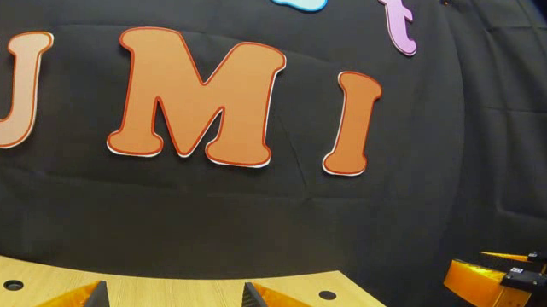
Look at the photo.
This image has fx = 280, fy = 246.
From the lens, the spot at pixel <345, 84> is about 0.612 m away.
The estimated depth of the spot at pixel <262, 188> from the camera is 0.612 m.
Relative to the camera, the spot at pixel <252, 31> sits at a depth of 0.524 m.
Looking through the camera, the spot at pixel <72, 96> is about 0.403 m away.
